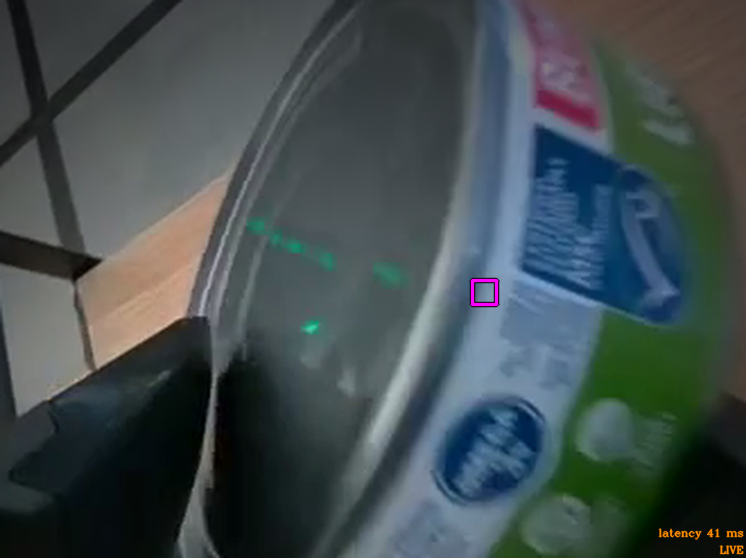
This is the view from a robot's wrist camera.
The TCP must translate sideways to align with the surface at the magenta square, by 0.6 cm to the right.
